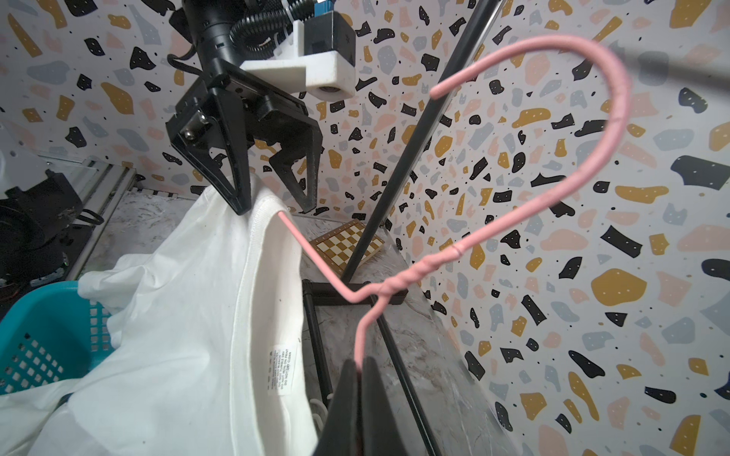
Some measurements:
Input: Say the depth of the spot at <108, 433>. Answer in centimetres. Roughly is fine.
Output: 19 centimetres
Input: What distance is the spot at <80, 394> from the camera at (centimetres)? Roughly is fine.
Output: 20 centimetres
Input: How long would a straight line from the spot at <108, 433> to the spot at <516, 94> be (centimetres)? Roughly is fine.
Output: 81 centimetres
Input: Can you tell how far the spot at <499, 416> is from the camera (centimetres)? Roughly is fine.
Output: 55 centimetres
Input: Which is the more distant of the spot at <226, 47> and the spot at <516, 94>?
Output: The spot at <516, 94>
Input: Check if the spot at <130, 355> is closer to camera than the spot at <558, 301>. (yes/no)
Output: Yes
